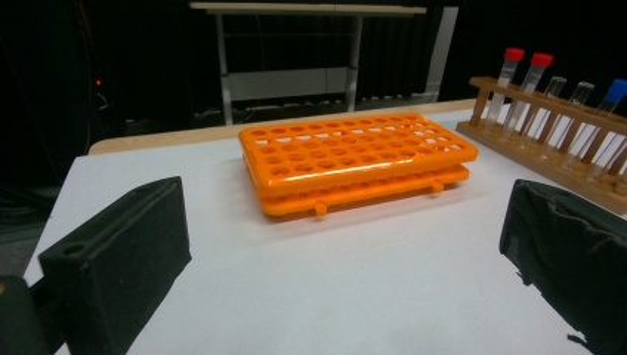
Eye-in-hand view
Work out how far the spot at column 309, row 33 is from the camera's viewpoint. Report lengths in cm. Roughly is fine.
198 centimetres
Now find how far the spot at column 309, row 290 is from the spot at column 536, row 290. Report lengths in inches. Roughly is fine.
7 inches
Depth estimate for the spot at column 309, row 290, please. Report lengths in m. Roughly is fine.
0.24 metres
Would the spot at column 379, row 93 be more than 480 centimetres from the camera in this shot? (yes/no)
no
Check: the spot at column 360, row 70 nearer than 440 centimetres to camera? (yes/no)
yes
